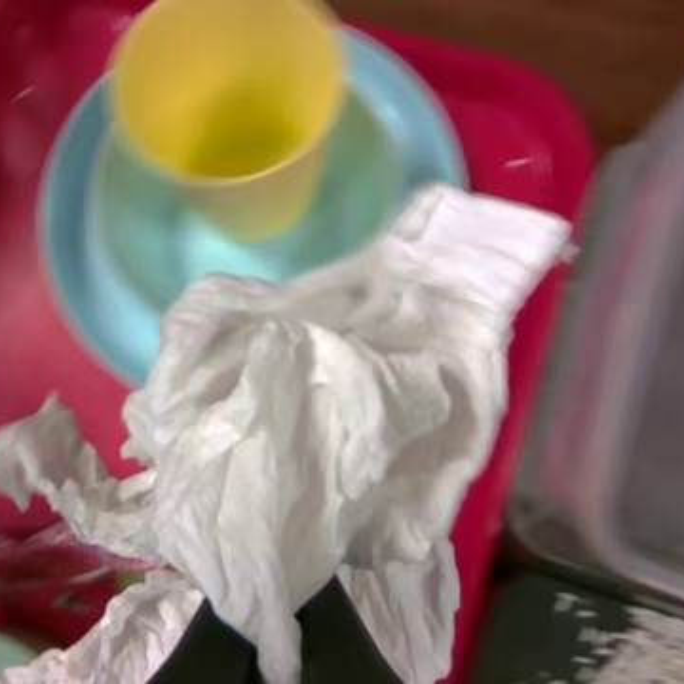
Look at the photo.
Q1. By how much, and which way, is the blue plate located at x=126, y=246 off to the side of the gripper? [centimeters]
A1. For the blue plate located at x=126, y=246: 7 centimeters left.

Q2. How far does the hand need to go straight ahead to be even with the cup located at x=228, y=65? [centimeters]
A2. About 16 centimeters, forward only.

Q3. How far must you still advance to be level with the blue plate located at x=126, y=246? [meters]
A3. Estimated 0.20 meters.

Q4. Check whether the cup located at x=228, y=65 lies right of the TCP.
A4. No

